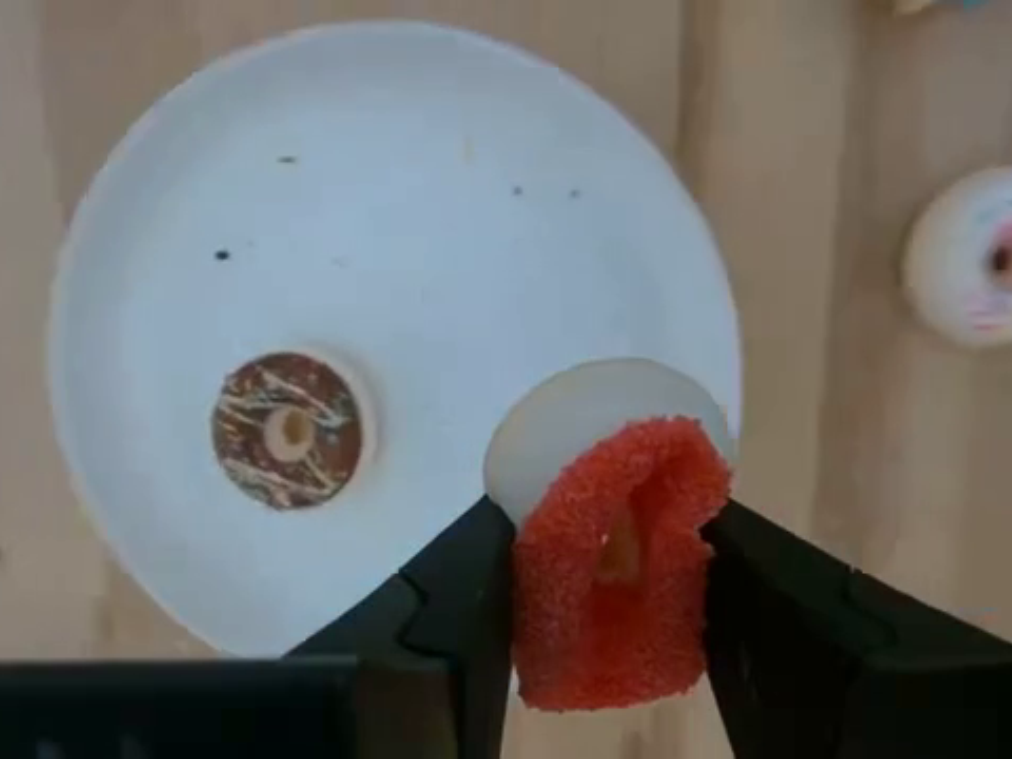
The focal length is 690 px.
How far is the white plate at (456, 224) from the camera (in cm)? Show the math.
Actual size ≈ 19.0 cm
Opposite edges: (67, 450), (656, 149)
Size in the image = √((656 − 67)² + (450 − 149)²) = 661 px
Depth = focal length × actual size ÷ size in the image = 690 × 19.0 ÷ 661 = 19.8 cm
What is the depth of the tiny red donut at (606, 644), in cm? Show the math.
Actual size ≈ 3.9 cm
Opposite edges: (594, 708), (635, 422)
Size in the image = √((635 − 594)² + (708 − 422)²) = 289 px
Depth = focal length × actual size ÷ size in the image = 690 × 3.9 ÷ 289 = 9.3 cm
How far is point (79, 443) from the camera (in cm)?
20.1
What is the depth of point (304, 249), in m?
0.202
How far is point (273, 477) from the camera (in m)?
0.201
